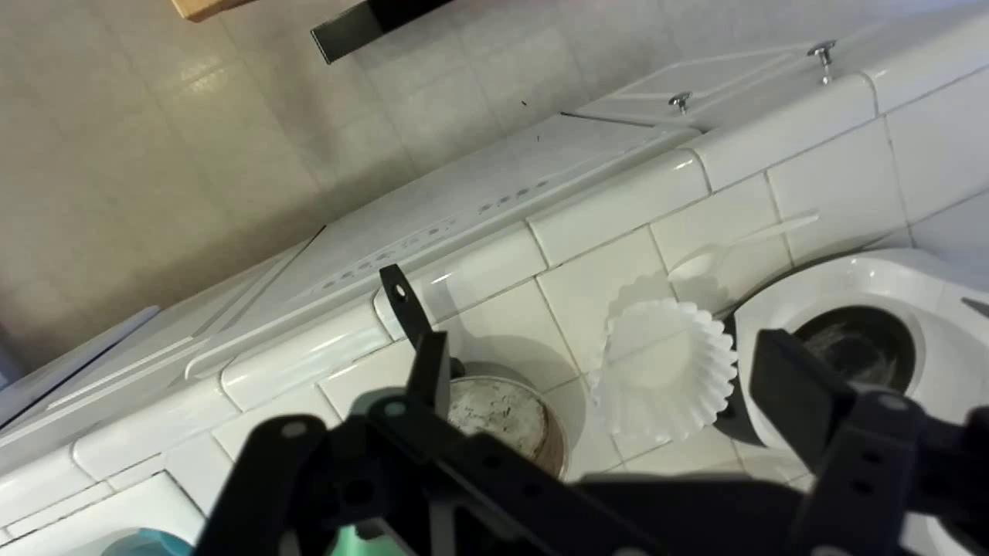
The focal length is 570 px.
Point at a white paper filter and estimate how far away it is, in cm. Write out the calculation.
Location: (661, 379)
Edges: (653, 439), (672, 299)
Size in pixels = √((672 − 653)² + (439 − 299)²) = 141 px
Real size ≈ 12.9 cm
Distance from the camera = focal length × real size ÷ size in pixels = 570 × 12.9 ÷ 141 = 52.1 cm
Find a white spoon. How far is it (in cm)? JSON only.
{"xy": [705, 259], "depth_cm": 51.3}
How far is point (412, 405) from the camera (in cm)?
11.6
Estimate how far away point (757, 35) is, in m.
1.38
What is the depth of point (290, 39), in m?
1.28
